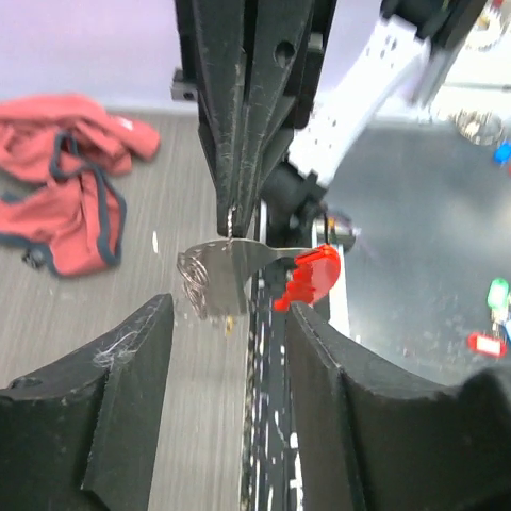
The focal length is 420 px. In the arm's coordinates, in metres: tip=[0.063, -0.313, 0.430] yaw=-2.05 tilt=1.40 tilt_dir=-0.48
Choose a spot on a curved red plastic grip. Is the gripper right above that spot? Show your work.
Curved red plastic grip: at (320, 260)
Going straight down, the gripper lands at: (236, 437)
Gap right in the picture ~ 0.046 m
Gap up in the picture ~ 0.048 m
Picture right, in the arm's axes = (cos(yaw), sin(yaw)) = (cos(-2.05), sin(-2.05)) = (-0.461, -0.887)
Picture up, in the arm's axes = (-sin(yaw), cos(yaw)) = (0.887, -0.461)
Move = gap right * picture right + gap up * picture up = 0.046 * (-0.461, -0.887) + 0.048 * (0.887, -0.461) = (0.021, -0.063) m
New position = tip + move = (0.063, -0.313) + (0.021, -0.063) = (0.084, -0.376) m
Distance to move = sqrt(0.021**2 + (-0.063)**2) = 0.066 m
Lined up (within 0.02 m)? 0.066 >= 0.02, so no
